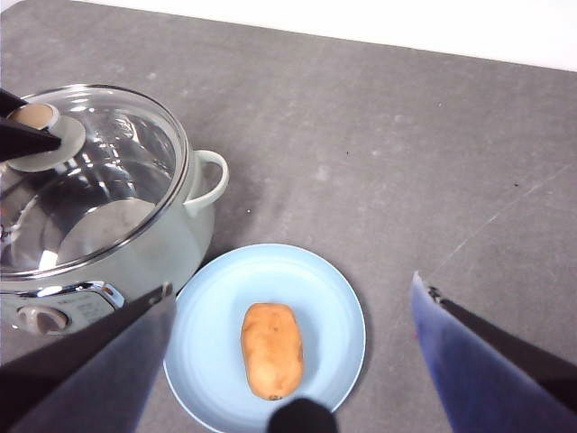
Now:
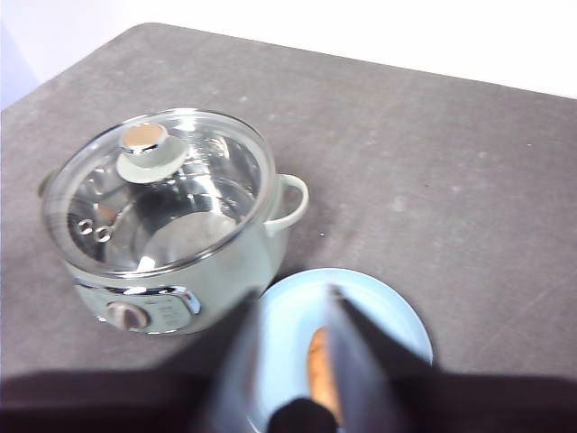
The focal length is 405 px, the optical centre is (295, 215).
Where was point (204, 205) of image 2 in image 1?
[119, 192]
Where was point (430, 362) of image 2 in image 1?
[362, 322]
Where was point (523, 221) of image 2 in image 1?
[438, 178]
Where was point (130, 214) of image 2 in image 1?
[34, 210]
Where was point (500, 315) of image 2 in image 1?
[424, 269]
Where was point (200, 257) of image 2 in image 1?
[115, 246]
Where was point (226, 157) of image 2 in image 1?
[135, 137]
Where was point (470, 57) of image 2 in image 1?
[379, 21]
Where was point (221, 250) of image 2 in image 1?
[138, 236]
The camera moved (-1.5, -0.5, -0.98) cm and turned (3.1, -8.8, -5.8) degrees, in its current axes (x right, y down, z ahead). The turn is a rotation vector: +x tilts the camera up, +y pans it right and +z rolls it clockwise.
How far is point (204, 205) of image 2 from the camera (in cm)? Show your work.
Same point in image 1: (119, 192)
Lens distortion: small
With the camera's turn undone = (119, 192) rotated by (-3.1, 8.8, 5.8) degrees = (191, 201)
Parallax in x = 191 - 204 = -13 px
Pixels from centre = 191 - 295 = -104 px
Depth = (focal length · move right - pixels from centre · move ahead) / parallax = (405 · (-1.5) - (-104) · (-0.98)) / (-13) = (-607.5 - 101.92) / (-13) = -709.42 / (-13) = 54.6 cm
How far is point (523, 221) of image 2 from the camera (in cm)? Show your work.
Same point in image 1: (438, 178)
Lens distortion: small
With the camera's turn undone = (438, 178) rotated by (-3.1, 8.8, 5.8) degrees = (514, 217)
Parallax in x = 514 - 523 = -9 px, too small to triangulate
Depth by eye ≈ 52.0 cm
